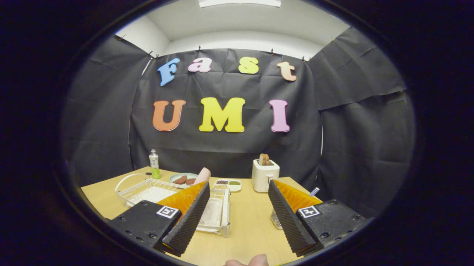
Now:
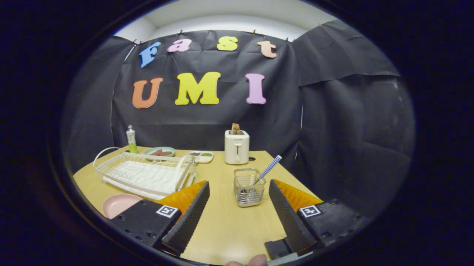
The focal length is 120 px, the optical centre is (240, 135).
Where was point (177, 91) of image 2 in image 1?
[202, 117]
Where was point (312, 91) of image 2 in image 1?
[332, 115]
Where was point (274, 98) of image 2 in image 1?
[296, 124]
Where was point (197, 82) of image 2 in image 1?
[222, 108]
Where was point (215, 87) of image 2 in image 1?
[240, 115]
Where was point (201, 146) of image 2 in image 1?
[226, 173]
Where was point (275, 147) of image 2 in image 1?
[297, 172]
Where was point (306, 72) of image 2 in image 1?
[325, 95]
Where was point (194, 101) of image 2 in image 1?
[219, 128]
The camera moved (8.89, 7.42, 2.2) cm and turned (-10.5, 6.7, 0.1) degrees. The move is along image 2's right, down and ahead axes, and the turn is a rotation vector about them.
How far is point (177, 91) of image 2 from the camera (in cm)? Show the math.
Same point in image 1: (202, 117)
Lens distortion: too large to triangulate
Depth ≈ 77.4 cm
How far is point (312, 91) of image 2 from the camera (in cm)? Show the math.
Same point in image 1: (332, 115)
Lens distortion: too large to triangulate
Depth ≈ 76.8 cm
